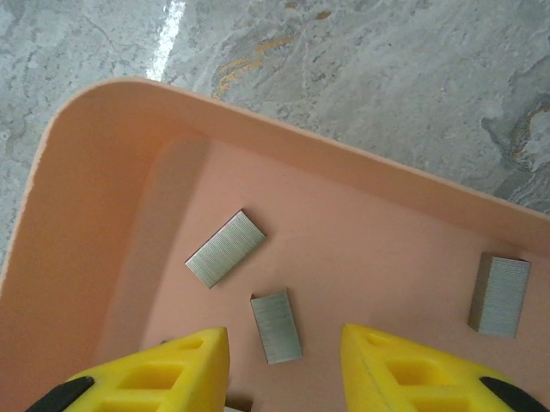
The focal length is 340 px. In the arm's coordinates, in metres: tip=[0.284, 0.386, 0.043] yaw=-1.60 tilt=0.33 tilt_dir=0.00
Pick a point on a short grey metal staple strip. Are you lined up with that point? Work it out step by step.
Short grey metal staple strip: at (277, 326)
Going straight down, the gripper lands at: (280, 303)
Offset right in the image ≈ -0.001 m
Offset up in the image ≈ -0.008 m
Image right, in the arm's axes = (cos(yaw), sin(yaw)) = (cos(-1.60), sin(-1.60)) = (-0.029, -1.000)
Image up, in the arm's axes = (-sin(yaw), cos(yaw)) = (1.000, -0.029)
Move = offset right · image right + offset up · image up = -0.001 · (-0.029, -1.000) + (-0.008) · (1.000, -0.029) = (-0.008, 0.001) m
New position = tip + move = (0.284, 0.386) + (-0.008, 0.001) = (0.276, 0.387) m
Distance to move = √((-0.008)² + 0.001²) = 0.008 m
Lined up (within 0.02 m)? 0.008 < 0.02, so yes
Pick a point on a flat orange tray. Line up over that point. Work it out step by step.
Flat orange tray: at (103, 172)
Going straight down, the gripper lands at: (280, 303)
Offset right in the image ≈ -0.048 m
Offset up in the image ≈ 0.046 m
Image right, in the arm's axes = (cos(yaw), sin(yaw)) = (cos(-1.60), sin(-1.60)) = (-0.029, -1.000)
Image up, in the arm's axes = (-sin(yaw), cos(yaw)) = (1.000, -0.029)
Move = offset right · image right + offset up · image up = -0.048 · (-0.029, -1.000) + 0.046 · (1.000, -0.029) = (0.047, 0.047) m
New position = tip + move = (0.284, 0.386) + (0.047, 0.047) = (0.331, 0.433) m
Distance to move = √(0.047² + 0.047²) = 0.066 m
Lined up before moving (within 0.02 m)? 0.066 ≥ 0.02, so no
